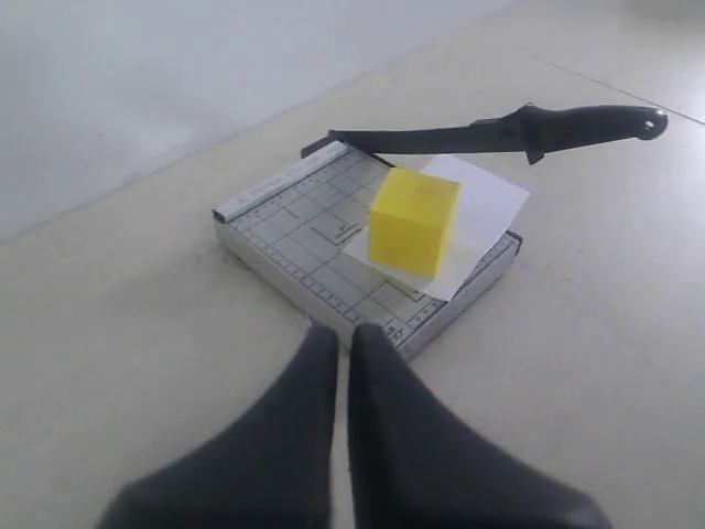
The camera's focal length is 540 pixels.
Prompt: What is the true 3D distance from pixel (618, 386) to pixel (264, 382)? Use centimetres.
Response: roughly 27.3 cm

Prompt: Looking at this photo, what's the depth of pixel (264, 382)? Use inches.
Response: 16.6 in from the camera.

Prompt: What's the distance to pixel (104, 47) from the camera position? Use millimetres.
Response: I'd estimate 488 mm.

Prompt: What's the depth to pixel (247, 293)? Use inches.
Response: Roughly 19.1 in from the viewpoint.

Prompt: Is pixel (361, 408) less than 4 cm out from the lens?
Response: Nope

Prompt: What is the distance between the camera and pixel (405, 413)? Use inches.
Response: Its depth is about 3.1 in.

